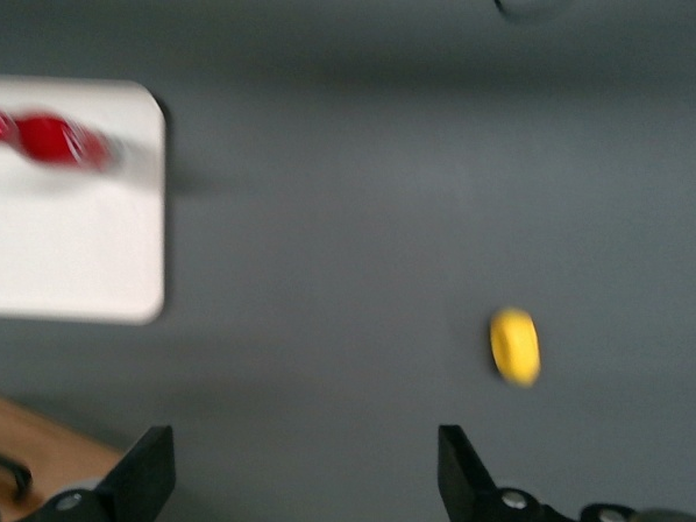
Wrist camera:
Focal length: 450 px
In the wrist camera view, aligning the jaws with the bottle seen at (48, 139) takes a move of 10 in left and 6 in up.
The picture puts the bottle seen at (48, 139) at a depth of 16 in.
